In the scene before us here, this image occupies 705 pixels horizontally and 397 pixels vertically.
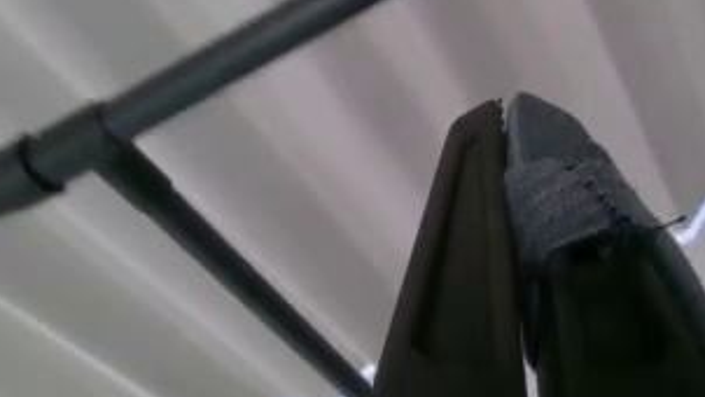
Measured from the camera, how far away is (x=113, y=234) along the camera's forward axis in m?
1.265

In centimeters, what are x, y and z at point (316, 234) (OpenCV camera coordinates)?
(-5.7, 6.2, 135.1)

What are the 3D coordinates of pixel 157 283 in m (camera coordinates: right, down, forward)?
(-0.326, 0.144, 1.354)

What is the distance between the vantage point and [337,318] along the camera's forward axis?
1.464m

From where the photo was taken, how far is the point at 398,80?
1148 mm

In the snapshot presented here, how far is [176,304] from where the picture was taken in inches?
55.22

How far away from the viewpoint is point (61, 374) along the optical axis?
4.669 ft

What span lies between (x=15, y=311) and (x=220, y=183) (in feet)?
1.313

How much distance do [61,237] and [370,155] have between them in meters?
0.506

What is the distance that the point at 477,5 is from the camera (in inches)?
42.49

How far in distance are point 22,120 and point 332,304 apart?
2.061 ft

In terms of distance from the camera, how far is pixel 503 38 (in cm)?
112.5

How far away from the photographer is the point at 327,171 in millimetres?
1263

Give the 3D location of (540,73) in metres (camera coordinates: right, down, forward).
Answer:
(0.303, -0.199, 1.176)

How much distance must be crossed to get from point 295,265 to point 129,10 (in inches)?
21.42

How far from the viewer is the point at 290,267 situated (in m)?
1.370
